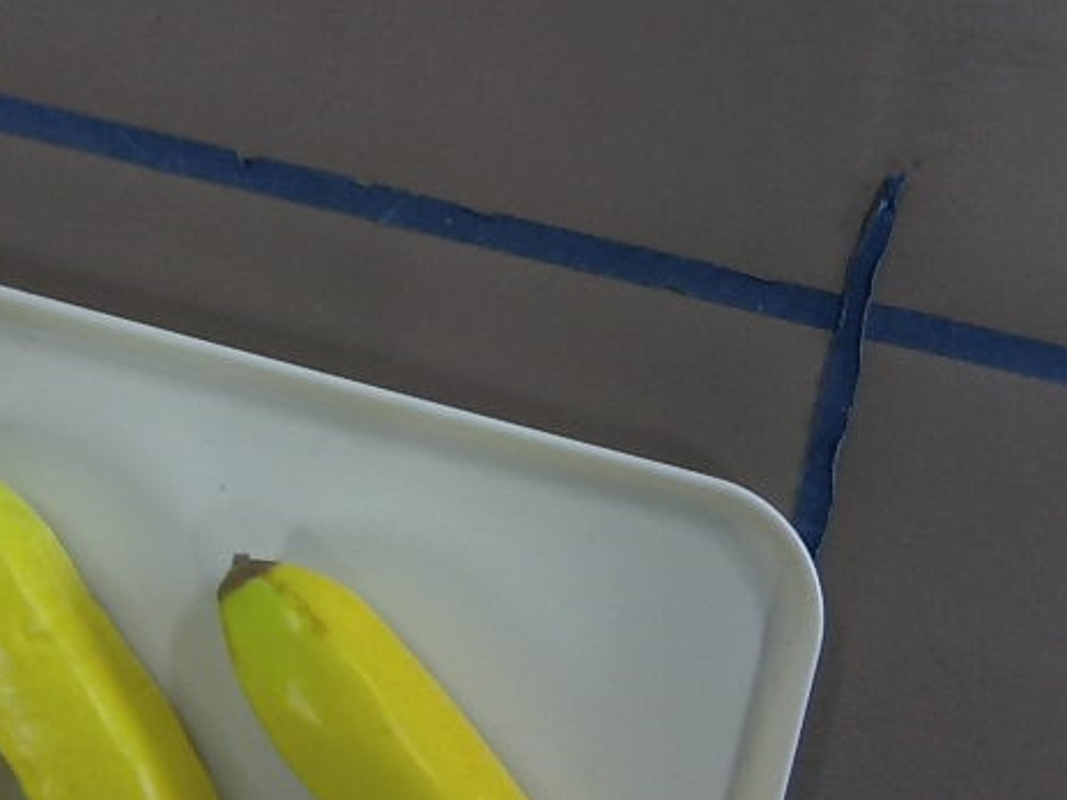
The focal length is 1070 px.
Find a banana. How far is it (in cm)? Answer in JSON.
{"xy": [359, 720], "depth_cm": 24.0}
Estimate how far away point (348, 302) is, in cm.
28.2
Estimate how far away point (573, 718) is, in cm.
27.3
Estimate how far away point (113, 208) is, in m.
0.283
